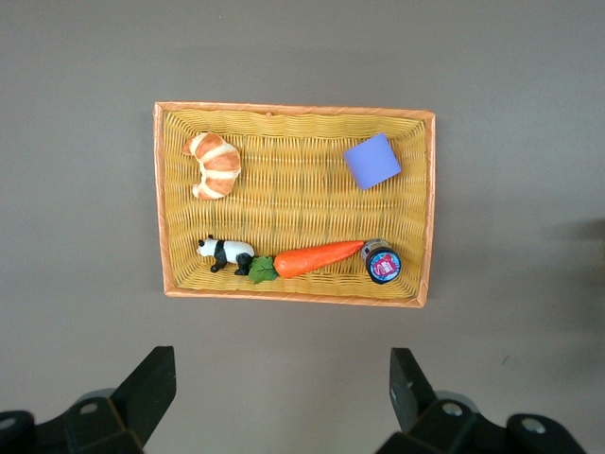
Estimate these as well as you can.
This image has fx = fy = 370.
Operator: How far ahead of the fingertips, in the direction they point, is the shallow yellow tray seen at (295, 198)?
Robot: 428mm
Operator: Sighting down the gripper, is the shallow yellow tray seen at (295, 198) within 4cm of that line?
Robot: No
